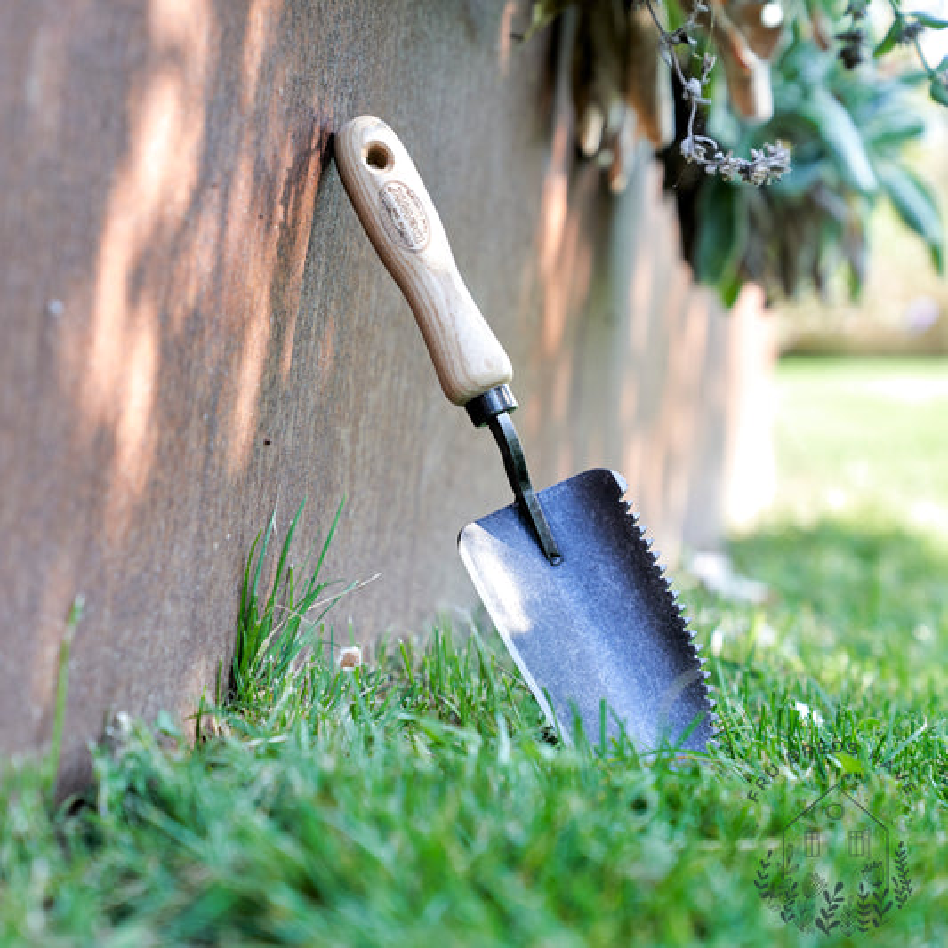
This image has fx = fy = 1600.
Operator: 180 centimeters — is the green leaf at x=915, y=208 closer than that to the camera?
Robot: yes
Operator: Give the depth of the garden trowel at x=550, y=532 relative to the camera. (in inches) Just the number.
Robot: 26.1
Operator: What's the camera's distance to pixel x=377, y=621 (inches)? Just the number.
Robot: 29.1
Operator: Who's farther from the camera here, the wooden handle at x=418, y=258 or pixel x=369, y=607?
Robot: pixel x=369, y=607
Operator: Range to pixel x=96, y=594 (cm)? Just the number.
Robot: 53.4
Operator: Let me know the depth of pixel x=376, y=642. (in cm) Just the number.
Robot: 73.5
